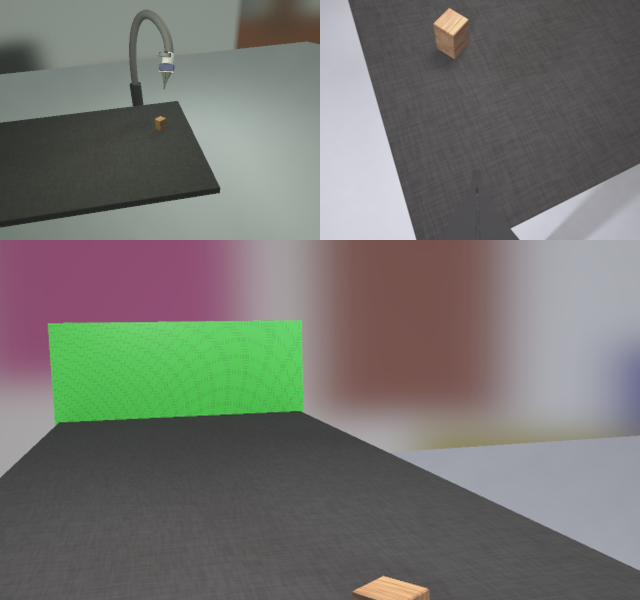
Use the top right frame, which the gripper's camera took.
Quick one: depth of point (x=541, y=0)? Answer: 41.5 cm
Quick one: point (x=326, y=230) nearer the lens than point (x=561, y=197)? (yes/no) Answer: No
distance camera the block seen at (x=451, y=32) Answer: 29.6 cm
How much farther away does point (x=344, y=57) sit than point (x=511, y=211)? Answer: 83.6 cm
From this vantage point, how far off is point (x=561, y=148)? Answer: 31.6 cm
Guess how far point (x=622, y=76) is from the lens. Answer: 37.1 cm
